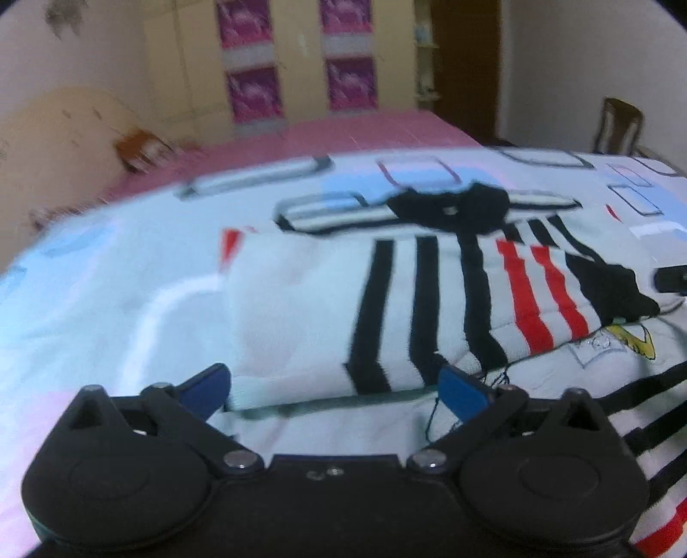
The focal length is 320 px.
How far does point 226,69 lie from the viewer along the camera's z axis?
1.779 m

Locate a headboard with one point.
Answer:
(56, 137)

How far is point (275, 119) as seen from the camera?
6.921ft

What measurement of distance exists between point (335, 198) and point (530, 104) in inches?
123.55

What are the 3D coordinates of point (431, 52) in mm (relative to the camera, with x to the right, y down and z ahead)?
(840, -2168, 2198)

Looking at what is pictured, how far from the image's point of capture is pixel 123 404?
0.251ft

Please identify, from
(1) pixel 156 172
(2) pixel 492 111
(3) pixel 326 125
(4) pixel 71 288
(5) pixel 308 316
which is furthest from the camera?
(2) pixel 492 111

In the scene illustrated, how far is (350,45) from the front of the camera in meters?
1.837

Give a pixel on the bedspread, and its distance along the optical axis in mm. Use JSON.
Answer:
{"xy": [107, 275], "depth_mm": 276}

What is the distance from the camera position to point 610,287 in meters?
0.201

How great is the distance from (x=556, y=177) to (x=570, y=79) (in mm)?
2524

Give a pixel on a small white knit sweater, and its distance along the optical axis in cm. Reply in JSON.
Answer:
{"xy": [309, 309], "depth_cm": 21.3}

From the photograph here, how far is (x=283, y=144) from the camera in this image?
1.441m

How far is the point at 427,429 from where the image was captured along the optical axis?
0.146m

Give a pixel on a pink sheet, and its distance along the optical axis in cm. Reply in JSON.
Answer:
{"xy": [344, 133], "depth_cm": 146.2}

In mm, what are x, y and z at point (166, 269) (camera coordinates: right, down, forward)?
(-162, -21, 269)

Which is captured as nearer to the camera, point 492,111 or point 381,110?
point 381,110

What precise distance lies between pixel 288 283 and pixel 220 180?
312 mm

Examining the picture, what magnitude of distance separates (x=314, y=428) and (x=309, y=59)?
96.89 inches

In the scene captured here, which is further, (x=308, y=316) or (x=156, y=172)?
(x=156, y=172)

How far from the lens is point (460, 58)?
225.6cm
